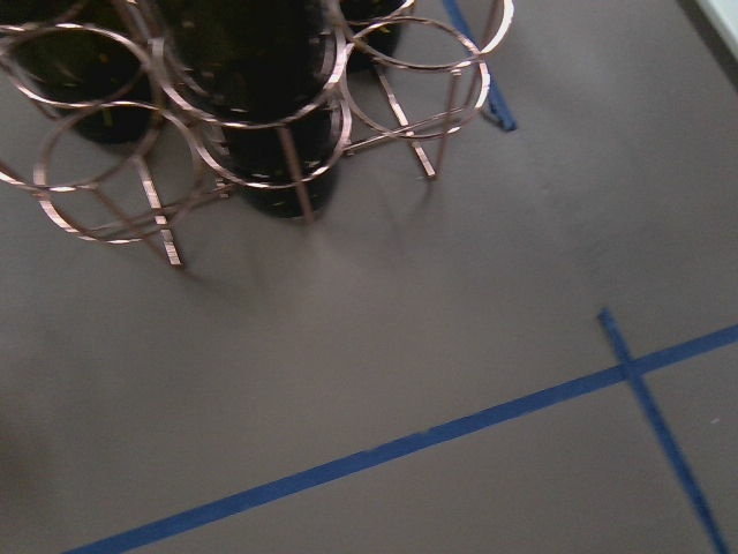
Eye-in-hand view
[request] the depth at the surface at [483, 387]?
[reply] Roughly 39.4 centimetres
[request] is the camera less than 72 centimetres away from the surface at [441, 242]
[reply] Yes
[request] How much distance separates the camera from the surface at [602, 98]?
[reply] Roughly 40.4 centimetres
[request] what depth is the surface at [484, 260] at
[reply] Roughly 40.1 centimetres
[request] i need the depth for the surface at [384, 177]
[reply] Roughly 41.3 centimetres
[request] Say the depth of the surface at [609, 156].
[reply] Roughly 40.0 centimetres
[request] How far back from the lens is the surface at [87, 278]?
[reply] Roughly 39.2 centimetres
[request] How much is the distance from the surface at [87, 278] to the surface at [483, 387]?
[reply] Roughly 30.1 centimetres
